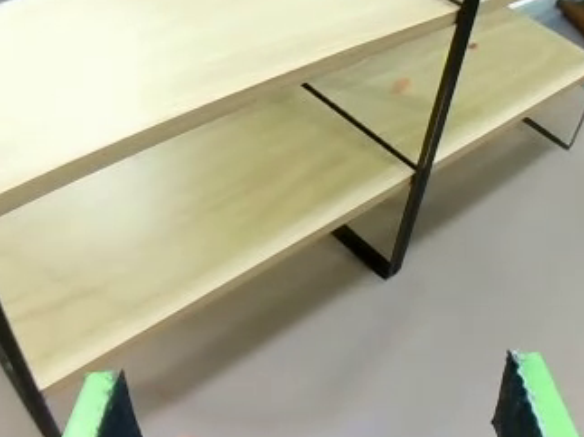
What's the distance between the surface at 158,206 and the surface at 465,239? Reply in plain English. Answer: The segment joining the surface at 158,206 and the surface at 465,239 has a length of 0.402 metres.
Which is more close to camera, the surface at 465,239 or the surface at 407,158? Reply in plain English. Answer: When the surface at 465,239 and the surface at 407,158 are compared by distance to the camera, the closer is the surface at 407,158.
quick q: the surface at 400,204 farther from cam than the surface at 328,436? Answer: yep
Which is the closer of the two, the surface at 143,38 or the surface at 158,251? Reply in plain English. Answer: The nearer to the camera, of the surface at 143,38 and the surface at 158,251, is the surface at 143,38.
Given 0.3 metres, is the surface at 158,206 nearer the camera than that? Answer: nope
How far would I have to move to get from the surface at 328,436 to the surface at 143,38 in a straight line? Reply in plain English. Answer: In the real scene, the surface at 328,436 and the surface at 143,38 are separated by 0.395 metres, point to point.
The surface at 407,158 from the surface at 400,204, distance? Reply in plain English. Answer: The surface at 407,158 and the surface at 400,204 are 0.189 metres apart.
